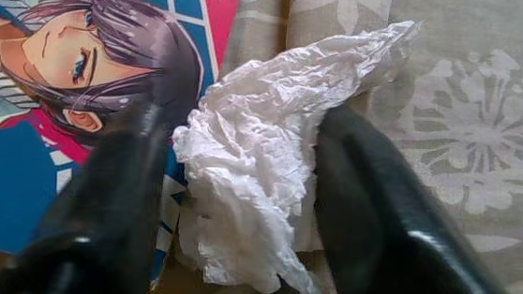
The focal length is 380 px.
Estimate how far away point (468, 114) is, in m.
0.12
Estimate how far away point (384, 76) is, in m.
0.12
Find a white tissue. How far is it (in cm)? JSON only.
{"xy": [245, 148], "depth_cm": 9.1}
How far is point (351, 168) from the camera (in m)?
0.07
